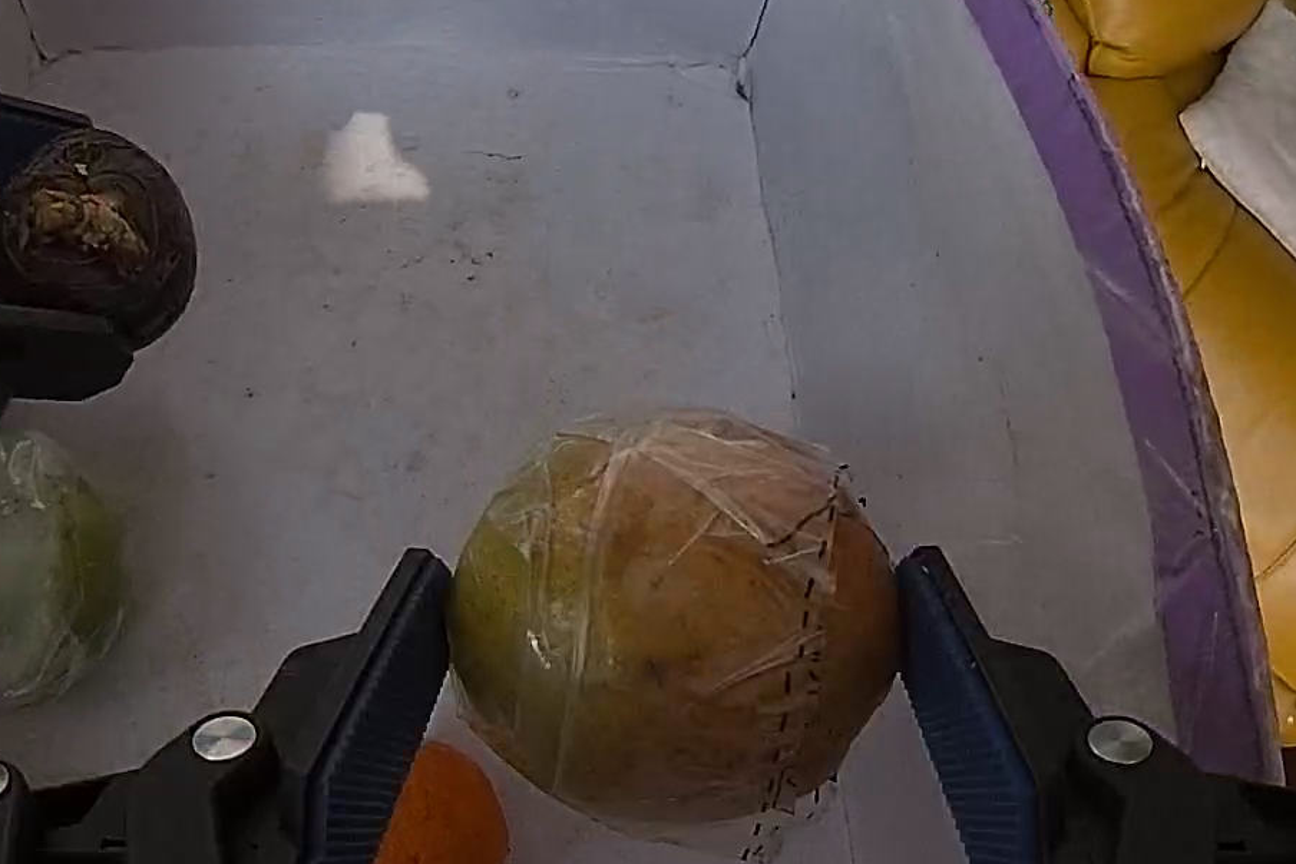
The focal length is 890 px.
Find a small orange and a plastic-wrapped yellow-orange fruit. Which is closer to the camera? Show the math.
Small orange: pixel (439, 861), depth ≈ 12.6 cm
Plastic-wrapped yellow-orange fruit: pixel (670, 596), depth ≈ 9.9 cm
Depths: 9.9 < 12.6
Closer to the camera: plastic-wrapped yellow-orange fruit
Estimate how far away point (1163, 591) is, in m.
0.10
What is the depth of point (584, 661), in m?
0.10
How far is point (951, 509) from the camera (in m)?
0.15
